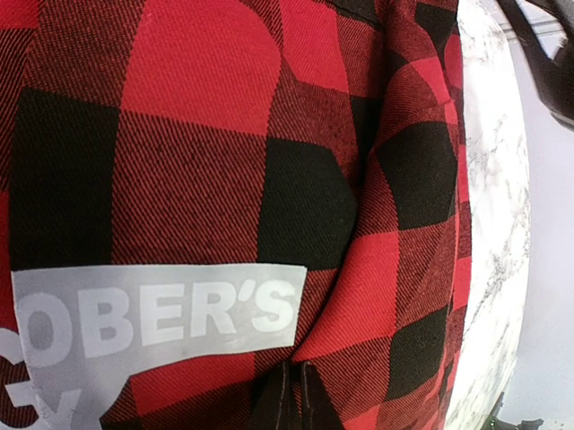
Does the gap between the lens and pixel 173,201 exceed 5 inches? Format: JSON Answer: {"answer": false}
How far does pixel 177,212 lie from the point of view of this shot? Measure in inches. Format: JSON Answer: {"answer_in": 2.6}
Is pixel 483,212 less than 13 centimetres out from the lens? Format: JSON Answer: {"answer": false}
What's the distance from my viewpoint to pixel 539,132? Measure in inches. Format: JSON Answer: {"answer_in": 17.2}
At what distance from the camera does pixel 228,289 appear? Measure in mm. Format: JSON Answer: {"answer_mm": 76}
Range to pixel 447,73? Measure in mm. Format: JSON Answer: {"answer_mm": 147}
